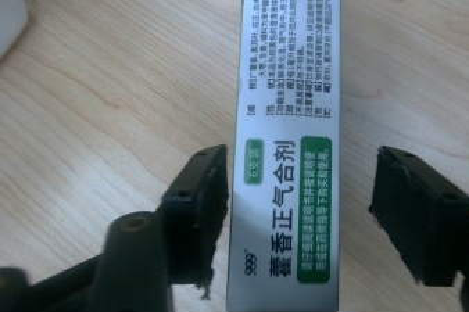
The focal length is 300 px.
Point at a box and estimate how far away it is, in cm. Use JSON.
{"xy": [285, 212], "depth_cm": 9.3}
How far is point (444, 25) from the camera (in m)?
0.18
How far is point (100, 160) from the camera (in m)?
0.17
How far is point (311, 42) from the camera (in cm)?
8.5
